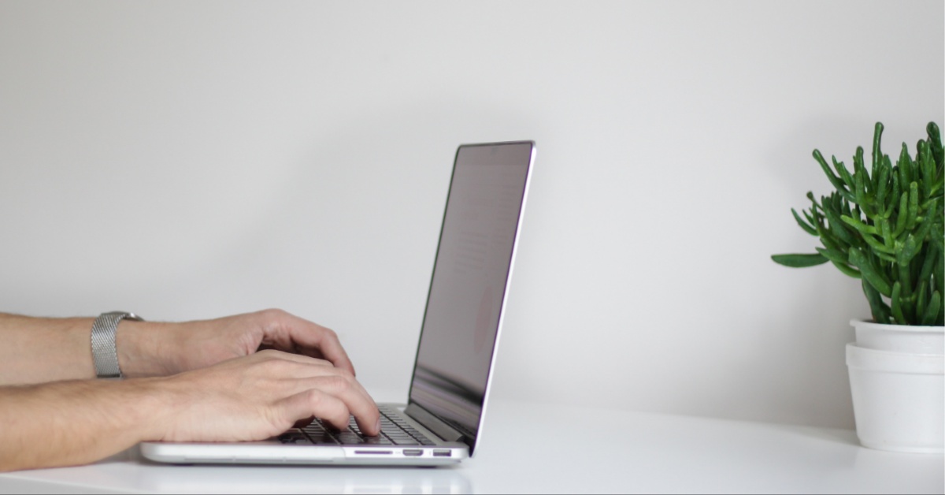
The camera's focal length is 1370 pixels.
I want to know how far the laptop at (441, 337) is from the laptop keyboard at (354, 435). Roughly is fine. Answer in a sentence.
=> I get 142 mm.
What's the depth of the wristwatch at (108, 343) in this frame? Roughly is fine. Answer in a sentence.
=> It's about 1074 mm away.
From this vantage point, how far off is the laptop keyboard at (354, 435)? Roughly is fine. Answer in a sentence.
=> Its depth is about 889 mm.
The laptop at (441, 337) is how far from the camera? Roughly is fine. Answer in a sentence.
=> I'd estimate 1008 mm.
